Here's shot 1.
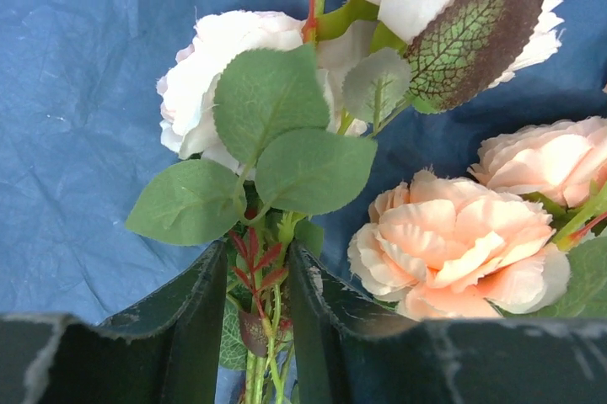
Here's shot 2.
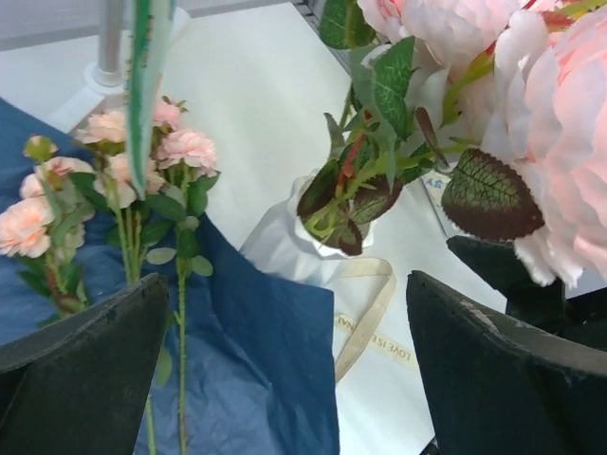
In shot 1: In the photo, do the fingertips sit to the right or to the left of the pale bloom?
left
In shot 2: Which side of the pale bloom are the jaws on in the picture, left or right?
right
